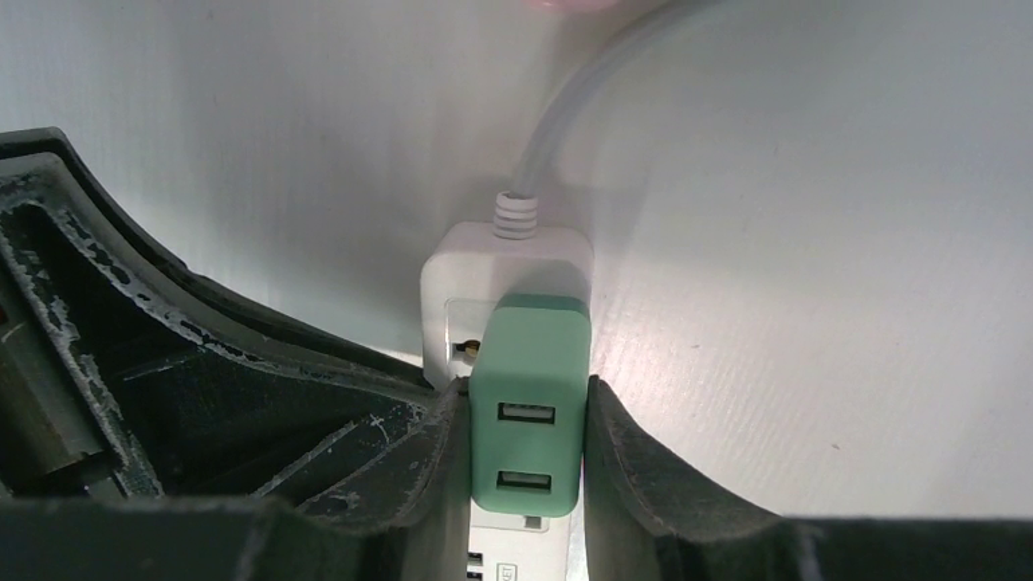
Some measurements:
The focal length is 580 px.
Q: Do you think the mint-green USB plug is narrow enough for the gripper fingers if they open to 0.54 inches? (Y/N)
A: N
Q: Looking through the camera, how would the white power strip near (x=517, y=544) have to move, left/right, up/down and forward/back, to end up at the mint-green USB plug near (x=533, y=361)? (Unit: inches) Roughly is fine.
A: right by 0; up by 2; back by 2
